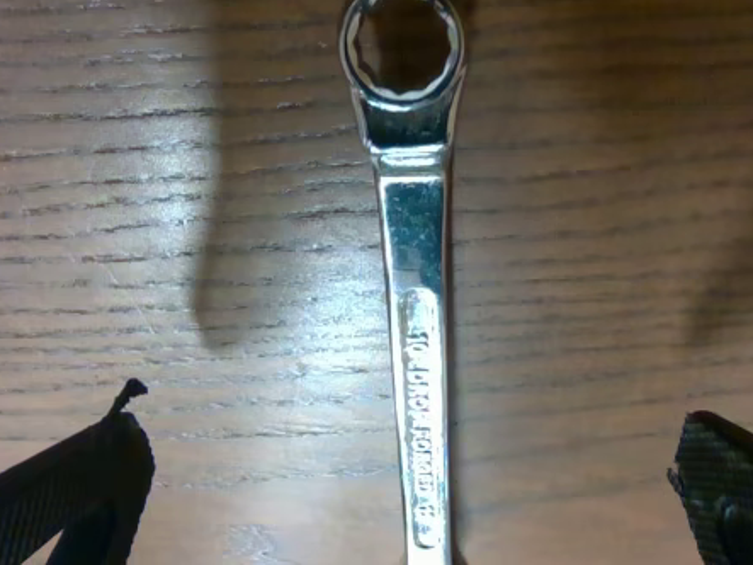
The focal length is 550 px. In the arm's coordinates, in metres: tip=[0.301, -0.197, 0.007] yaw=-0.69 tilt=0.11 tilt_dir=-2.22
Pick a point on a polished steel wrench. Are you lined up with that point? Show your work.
Polished steel wrench: pixel (403, 119)
Spot straight below the gripper: (406, 407)
Gap right in the image ≈ 0.000 m
Gap up in the image ≈ 0.055 m
Image right, in the arm's axes = (cos(yaw), sin(yaw)) = (cos(-0.69), sin(-0.69)) = (0.771, -0.637)
Image up, in the arm's axes = (-sin(yaw), cos(yaw)) = (0.637, 0.771)
Move = gap right * image right + gap up * image up = 0.000 * (0.771, -0.637) + 0.055 * (0.637, 0.771) = (0.035, 0.042) m
New position = tip + move = (0.301, -0.197) + (0.035, 0.042) = (0.336, -0.155) m
Length of the move = sqrt(0.035^2 + 0.042^2) = 0.055 m
Lined up (within 0.02 m)? 0.055 >= 0.02, so no
